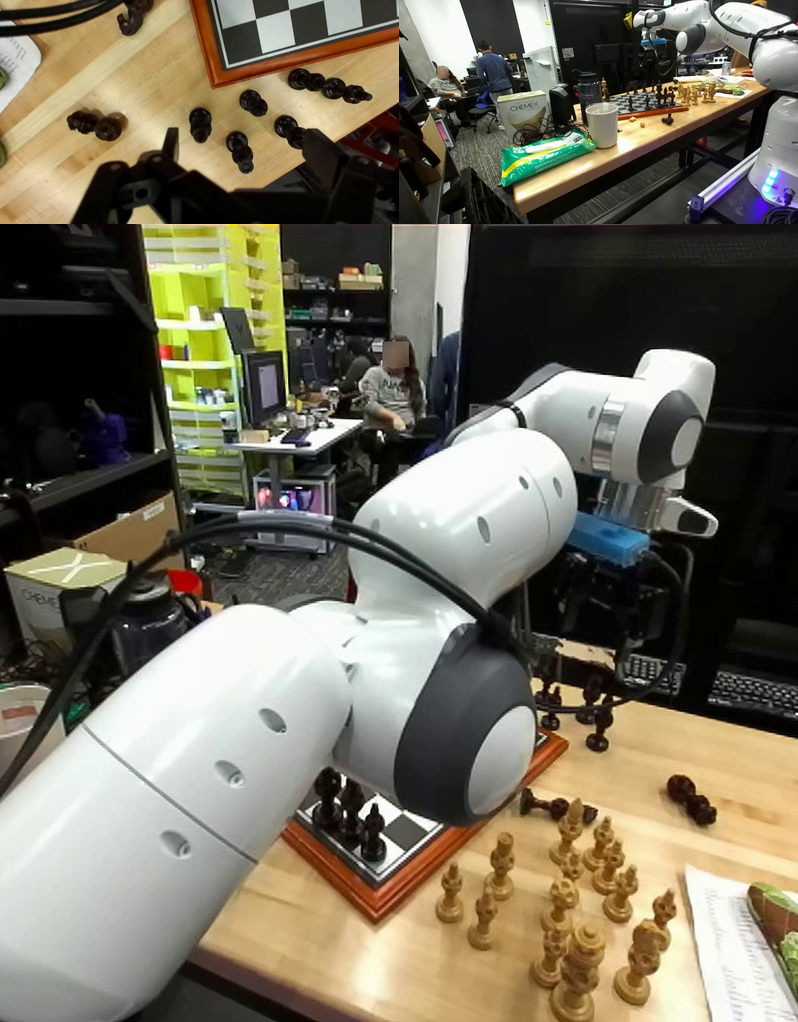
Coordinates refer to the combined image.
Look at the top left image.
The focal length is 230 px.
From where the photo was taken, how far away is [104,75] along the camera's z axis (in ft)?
0.997

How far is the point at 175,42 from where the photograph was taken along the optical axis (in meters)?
0.293

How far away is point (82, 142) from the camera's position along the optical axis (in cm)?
32.8

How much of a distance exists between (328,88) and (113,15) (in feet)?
0.942

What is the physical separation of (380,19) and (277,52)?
123 mm

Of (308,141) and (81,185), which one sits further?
(81,185)

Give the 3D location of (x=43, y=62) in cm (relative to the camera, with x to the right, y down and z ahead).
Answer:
(-20.6, -6.5, 30.0)

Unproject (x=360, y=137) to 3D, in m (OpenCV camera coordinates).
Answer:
(0.873, 0.141, 1.247)

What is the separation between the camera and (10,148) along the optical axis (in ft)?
1.083

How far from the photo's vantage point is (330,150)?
0.418 feet

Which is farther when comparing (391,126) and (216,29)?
(391,126)

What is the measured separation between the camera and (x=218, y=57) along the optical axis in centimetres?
28.0

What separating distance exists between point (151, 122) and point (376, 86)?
305 millimetres

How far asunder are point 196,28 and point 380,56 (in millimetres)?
238

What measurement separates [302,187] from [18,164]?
1383mm

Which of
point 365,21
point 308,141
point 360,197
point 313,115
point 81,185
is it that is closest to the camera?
point 360,197

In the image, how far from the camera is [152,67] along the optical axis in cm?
30.1

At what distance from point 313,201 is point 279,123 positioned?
0.745 ft

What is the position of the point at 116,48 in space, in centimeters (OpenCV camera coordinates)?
(-10.8, -8.2, 29.5)

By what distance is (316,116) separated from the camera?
1.024ft

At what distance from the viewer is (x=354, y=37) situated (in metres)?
0.271

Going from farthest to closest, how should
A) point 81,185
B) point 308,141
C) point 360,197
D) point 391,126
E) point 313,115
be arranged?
1. point 391,126
2. point 81,185
3. point 313,115
4. point 308,141
5. point 360,197

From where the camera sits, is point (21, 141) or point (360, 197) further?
point (21, 141)
